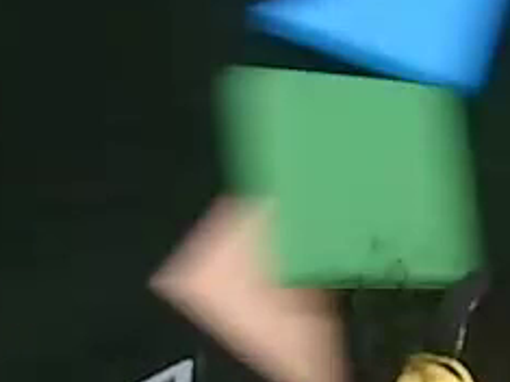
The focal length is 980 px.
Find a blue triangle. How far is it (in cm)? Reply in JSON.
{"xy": [413, 14], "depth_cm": 18.5}
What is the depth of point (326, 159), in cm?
17.3
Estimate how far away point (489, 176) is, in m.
0.181
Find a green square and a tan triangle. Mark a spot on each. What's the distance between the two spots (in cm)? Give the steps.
Green square: at (359, 168), depth ≈ 17.3 cm
Tan triangle: at (283, 330), depth ≈ 17.5 cm
Gap in the image plane ≈ 3.2 cm
Depth gap = 17.5 − 17.3 = 0.2 cm
Distance = √(gap in the image plane² + depth gap²) = √(3.2² + 0.2²) = 3.2 cm
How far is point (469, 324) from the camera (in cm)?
17.6
